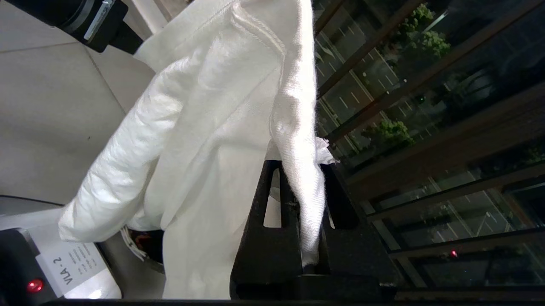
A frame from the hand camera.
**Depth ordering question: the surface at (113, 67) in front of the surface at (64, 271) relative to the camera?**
No

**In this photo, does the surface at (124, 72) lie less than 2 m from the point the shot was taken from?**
Yes

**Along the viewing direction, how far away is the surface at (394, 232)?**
0.785 m

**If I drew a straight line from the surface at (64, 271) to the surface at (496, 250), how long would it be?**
0.923 m

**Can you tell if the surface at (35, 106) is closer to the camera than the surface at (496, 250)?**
No

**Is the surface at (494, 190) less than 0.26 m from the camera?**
No

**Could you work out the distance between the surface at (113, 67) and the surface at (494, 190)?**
1.279 m

